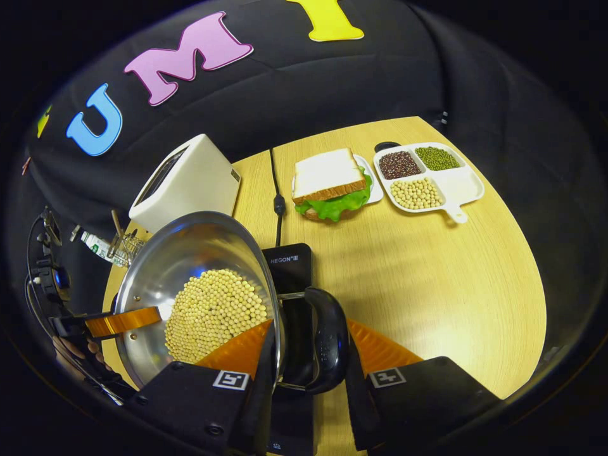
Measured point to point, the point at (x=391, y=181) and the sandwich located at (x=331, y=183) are 0.092 m apart.
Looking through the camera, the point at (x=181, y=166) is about 0.269 m away.
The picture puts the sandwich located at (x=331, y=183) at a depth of 0.258 m.
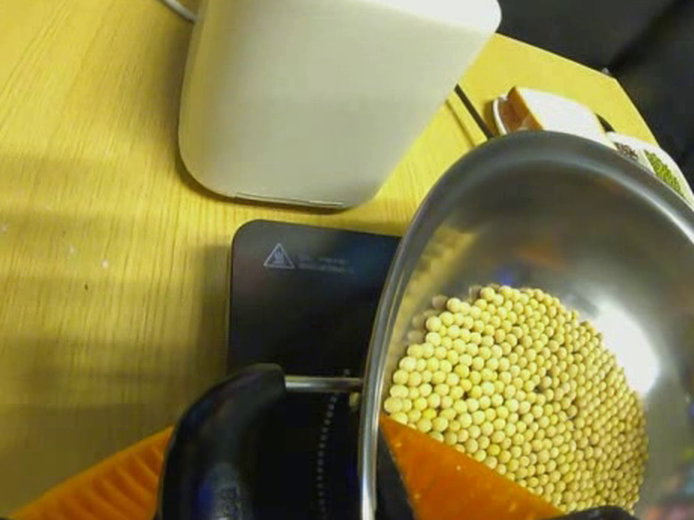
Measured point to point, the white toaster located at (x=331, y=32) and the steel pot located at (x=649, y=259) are 0.219 m apart.
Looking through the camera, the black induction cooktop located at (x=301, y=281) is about 0.222 m away.
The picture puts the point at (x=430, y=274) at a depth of 0.201 m.
